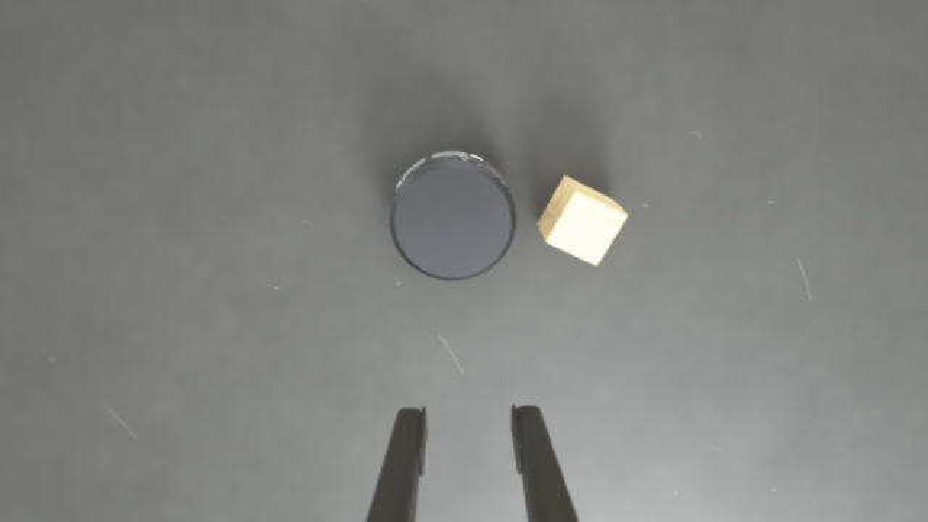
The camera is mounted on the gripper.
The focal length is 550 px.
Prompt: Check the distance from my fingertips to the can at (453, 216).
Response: 22.8 centimetres

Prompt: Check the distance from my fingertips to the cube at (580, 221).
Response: 23.8 centimetres

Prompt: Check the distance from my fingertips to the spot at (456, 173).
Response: 22.8 centimetres

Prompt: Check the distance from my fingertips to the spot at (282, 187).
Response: 28.9 centimetres

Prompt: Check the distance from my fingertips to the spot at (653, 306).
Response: 32.2 centimetres

